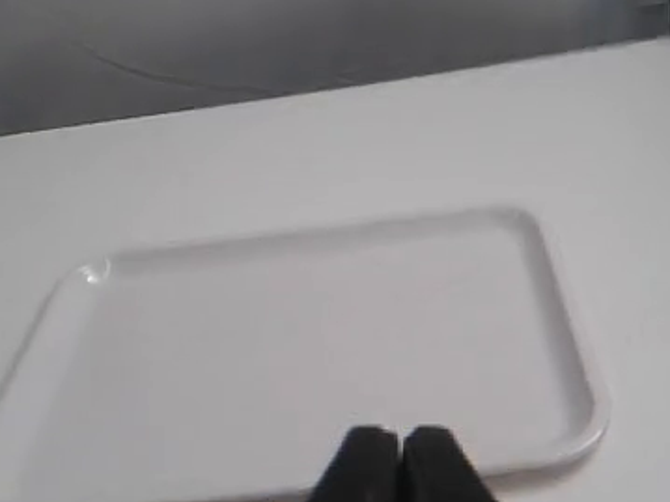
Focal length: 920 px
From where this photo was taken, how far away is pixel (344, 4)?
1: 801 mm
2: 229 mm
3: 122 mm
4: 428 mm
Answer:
1: 801 mm
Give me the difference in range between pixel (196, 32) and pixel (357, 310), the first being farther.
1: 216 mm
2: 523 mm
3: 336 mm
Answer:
3: 336 mm
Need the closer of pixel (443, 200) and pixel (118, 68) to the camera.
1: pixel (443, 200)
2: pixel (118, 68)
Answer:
1: pixel (443, 200)
